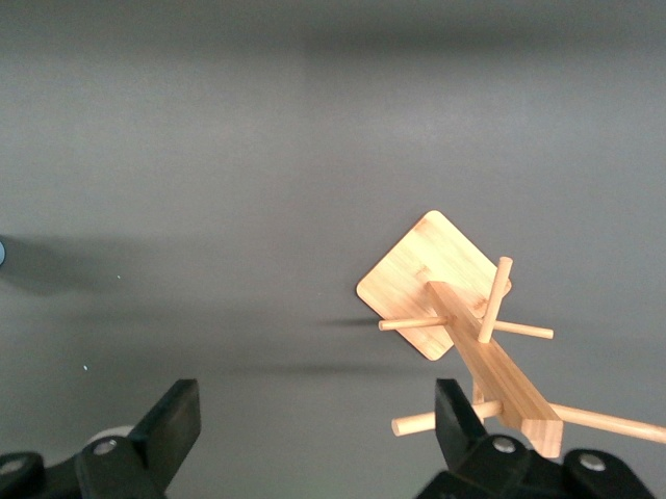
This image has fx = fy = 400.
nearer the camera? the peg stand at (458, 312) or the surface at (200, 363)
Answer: peg stand at (458, 312)
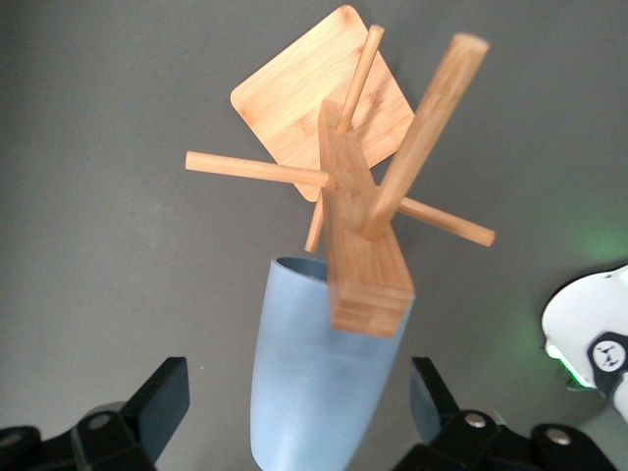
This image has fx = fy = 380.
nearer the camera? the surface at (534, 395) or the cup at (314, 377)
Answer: cup at (314, 377)
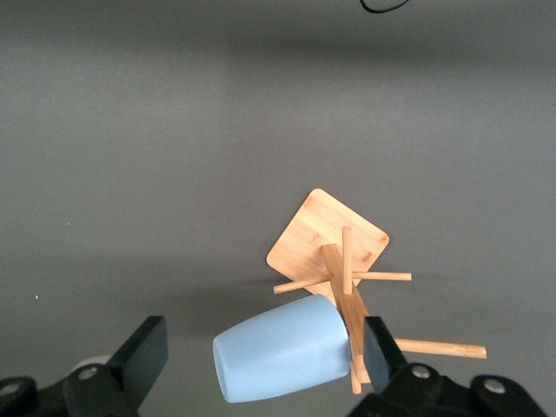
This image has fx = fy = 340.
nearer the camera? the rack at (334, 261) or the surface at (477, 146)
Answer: rack at (334, 261)
